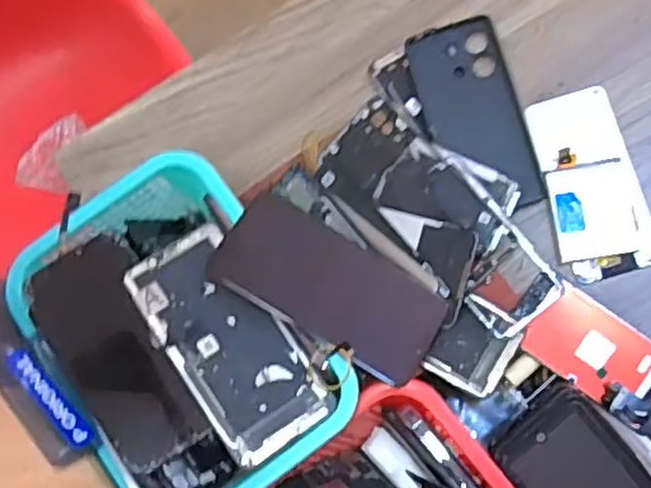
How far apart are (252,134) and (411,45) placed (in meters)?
0.153

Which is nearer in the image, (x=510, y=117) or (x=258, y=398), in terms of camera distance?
(x=258, y=398)

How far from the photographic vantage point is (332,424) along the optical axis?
0.472 metres

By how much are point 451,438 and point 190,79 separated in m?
0.383

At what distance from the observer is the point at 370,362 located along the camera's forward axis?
47.1 cm

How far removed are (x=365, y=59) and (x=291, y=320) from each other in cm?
25.2

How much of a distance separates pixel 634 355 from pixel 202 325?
12.17 inches

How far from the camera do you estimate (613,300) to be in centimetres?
55.3

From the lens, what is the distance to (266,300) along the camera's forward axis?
1.611 feet

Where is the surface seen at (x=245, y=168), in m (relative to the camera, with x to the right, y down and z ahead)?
(-0.064, -0.061, 0.619)

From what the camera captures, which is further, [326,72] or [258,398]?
[326,72]

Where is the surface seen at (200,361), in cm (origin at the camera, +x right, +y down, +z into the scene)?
(-8.0, 7.8, 48.5)

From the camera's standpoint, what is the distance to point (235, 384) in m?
0.482

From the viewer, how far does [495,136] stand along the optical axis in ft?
1.915

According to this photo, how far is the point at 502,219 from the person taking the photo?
0.545m

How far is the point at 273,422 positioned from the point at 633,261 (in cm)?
30.6

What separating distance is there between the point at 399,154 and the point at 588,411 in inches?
9.09

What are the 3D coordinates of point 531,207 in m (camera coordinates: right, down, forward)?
(0.167, -0.029, 0.572)

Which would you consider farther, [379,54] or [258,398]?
[379,54]

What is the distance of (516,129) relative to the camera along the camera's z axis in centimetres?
58.4

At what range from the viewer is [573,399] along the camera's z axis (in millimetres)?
464
